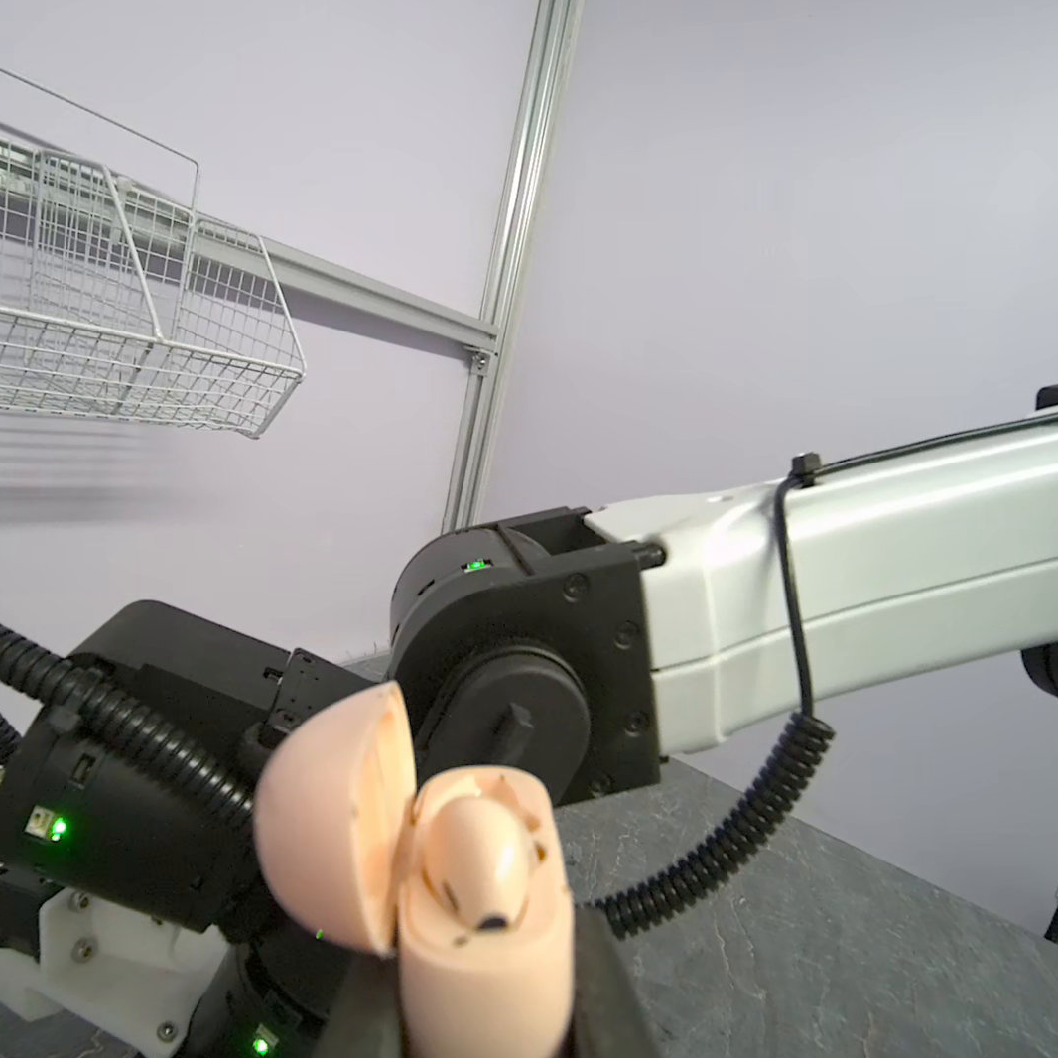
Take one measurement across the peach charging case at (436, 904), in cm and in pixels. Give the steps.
True span ~ 2.6 cm
Endpoints: (371, 953), (553, 819)
Apparent span = sqrt((553 - 371)**2 + (953 - 819)**2) = 226 px
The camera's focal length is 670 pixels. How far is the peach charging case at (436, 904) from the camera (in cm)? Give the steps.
Distance from the camera = focal length * true span / apparent span = 670 * 2.6 / 226 = 7.7 cm
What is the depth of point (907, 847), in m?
0.68
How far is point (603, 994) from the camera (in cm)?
7.6
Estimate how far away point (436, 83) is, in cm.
69.4
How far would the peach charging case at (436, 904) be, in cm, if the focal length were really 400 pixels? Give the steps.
Distance from the camera = focal length * true span / apparent span = 400 * 2.6 / 226 = 4.6 cm
